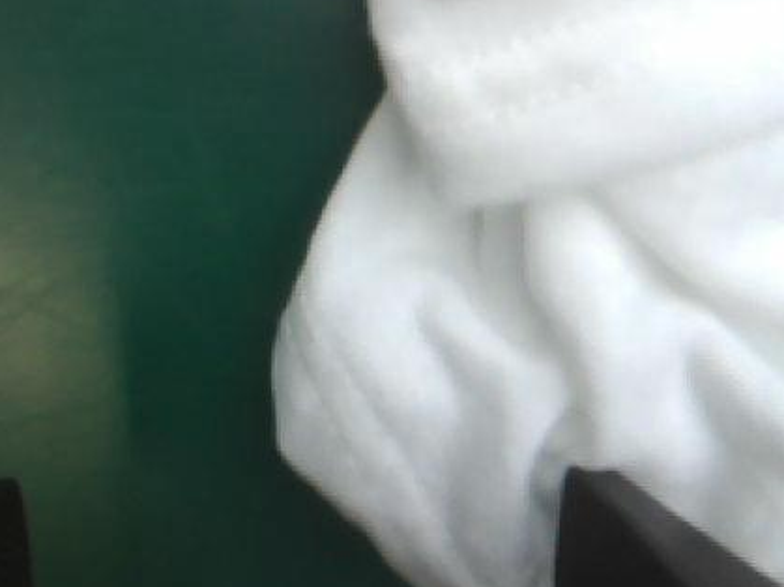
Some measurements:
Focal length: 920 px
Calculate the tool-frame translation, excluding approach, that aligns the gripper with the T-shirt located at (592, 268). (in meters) right: 0.036 / up: 0.035
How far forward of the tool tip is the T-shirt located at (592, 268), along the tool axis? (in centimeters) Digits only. 0.6
